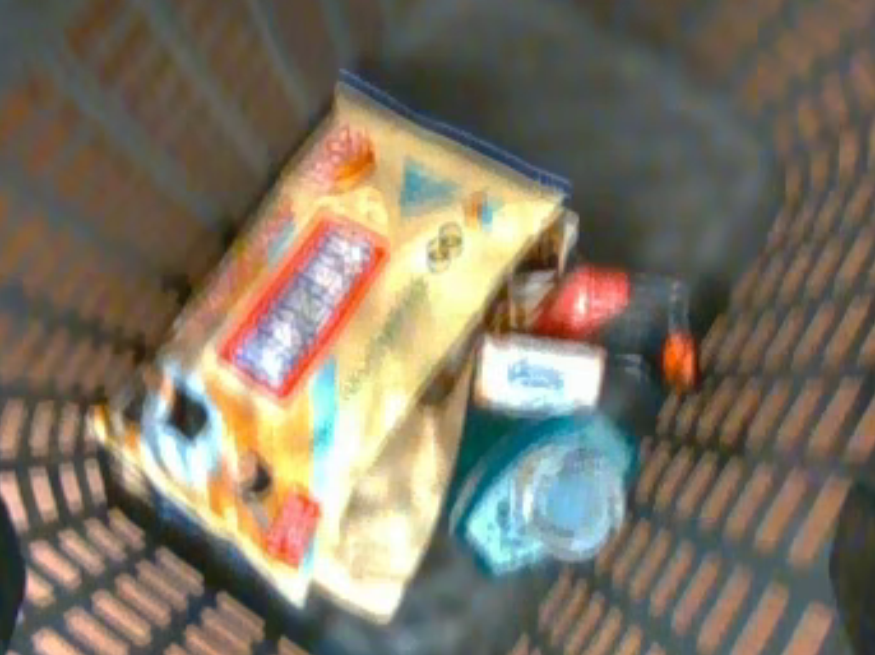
packet position in the image = (317, 358)
pixel of the basket = (840, 115)
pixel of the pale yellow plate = No pale yellow plate visible.
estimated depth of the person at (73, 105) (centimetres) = Person not found.
